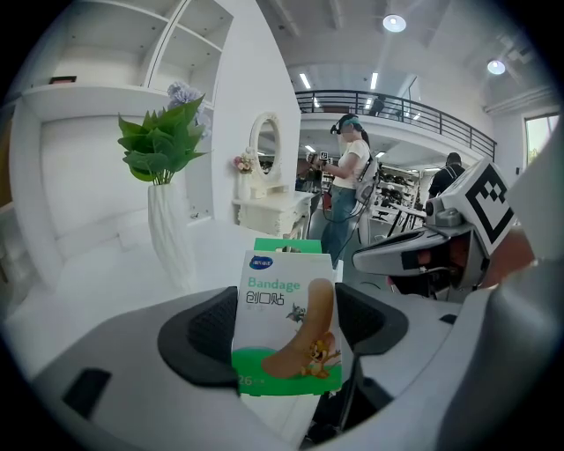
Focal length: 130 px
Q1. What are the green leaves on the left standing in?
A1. a white vase

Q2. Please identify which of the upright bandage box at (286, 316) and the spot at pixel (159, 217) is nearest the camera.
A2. Checking the upright bandage box at (286, 316) against the spot at pixel (159, 217), the one with less depth is the upright bandage box at (286, 316).

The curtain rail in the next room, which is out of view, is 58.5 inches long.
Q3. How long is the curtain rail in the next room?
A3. The curtain rail is 58.5 inches long.

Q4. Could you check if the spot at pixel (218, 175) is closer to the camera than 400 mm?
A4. no

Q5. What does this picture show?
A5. A gripper holds a small white and green box in a bright white room, with a vase of flowers to the left and people in the background.

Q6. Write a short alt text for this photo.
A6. Wide-angle view from a gripper at work in a white furnished room.

